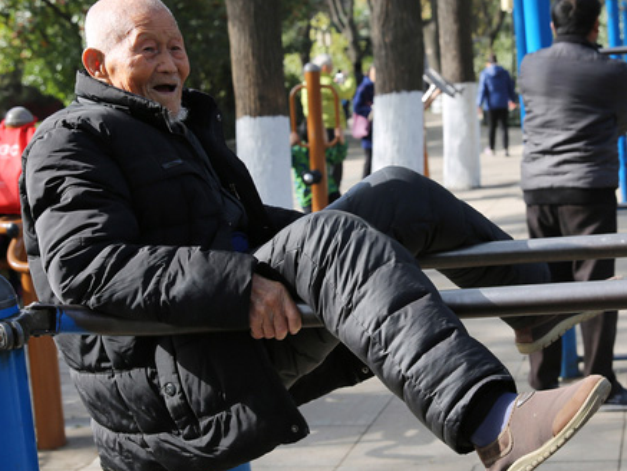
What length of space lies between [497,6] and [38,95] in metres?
15.0

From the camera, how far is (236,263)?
2.04 meters

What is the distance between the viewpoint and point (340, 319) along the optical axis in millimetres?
2066

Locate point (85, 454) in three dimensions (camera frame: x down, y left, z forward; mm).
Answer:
(1000, 1036, 5306)

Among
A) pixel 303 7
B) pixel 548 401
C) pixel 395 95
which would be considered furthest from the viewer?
pixel 303 7

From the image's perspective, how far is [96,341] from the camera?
2239 mm

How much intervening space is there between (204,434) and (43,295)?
556 millimetres

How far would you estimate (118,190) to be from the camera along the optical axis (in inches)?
91.8

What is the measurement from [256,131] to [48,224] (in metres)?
6.04

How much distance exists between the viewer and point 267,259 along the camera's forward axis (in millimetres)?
2178

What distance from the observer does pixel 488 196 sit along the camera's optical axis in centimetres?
1309

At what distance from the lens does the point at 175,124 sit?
8.39ft

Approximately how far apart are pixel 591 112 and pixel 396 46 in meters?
5.79

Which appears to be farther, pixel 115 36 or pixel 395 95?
pixel 395 95

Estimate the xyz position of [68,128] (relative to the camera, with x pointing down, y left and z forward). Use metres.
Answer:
(-0.22, 0.50, 2.38)

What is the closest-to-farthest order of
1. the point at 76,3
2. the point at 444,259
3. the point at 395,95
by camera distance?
the point at 444,259, the point at 395,95, the point at 76,3

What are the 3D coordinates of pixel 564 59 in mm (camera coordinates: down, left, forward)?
(-801, -1142, 5050)

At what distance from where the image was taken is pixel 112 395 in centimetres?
222

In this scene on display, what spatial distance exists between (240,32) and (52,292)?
605 centimetres

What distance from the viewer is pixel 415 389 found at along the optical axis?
2.00m

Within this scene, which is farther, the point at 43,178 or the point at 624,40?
the point at 624,40

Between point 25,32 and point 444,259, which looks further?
point 25,32

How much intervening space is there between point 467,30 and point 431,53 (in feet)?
58.1
